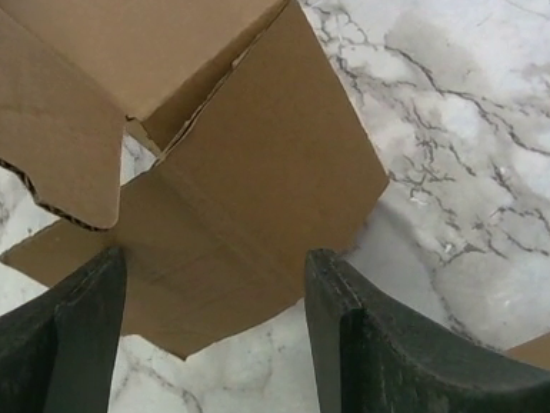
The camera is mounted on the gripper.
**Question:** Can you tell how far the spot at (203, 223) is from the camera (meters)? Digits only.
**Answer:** 0.15

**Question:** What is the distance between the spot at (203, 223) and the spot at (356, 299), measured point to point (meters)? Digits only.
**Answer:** 0.05

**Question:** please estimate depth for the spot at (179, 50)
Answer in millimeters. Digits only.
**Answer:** 135

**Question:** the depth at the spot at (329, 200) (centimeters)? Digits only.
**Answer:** 18

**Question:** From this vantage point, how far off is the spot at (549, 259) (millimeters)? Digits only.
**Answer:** 195

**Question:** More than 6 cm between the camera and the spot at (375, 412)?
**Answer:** Yes

